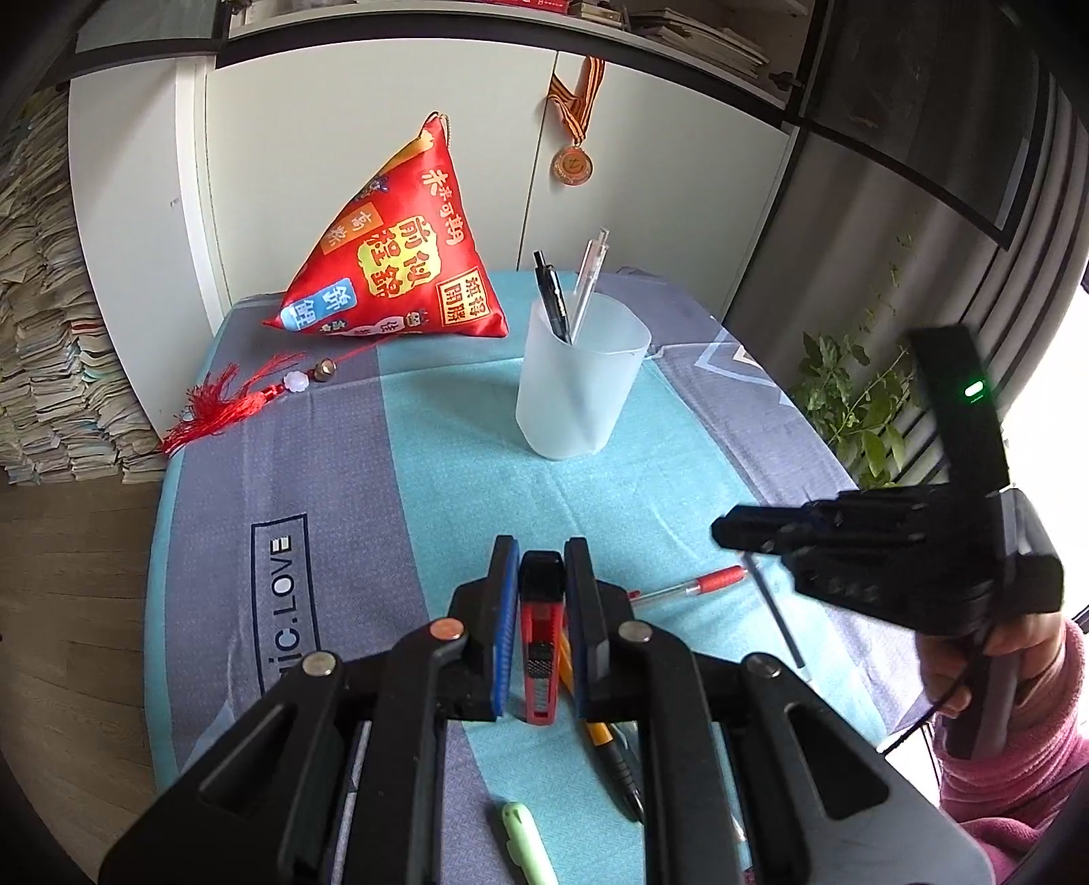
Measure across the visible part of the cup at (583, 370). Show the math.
True size ≈ 11.5 cm
Opposite edges: (570, 458), (595, 293)
Size in the image = √((595 − 570)² + (458 − 293)²) = 167 px
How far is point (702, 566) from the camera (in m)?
0.252
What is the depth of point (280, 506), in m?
0.223
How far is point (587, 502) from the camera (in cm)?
27.4
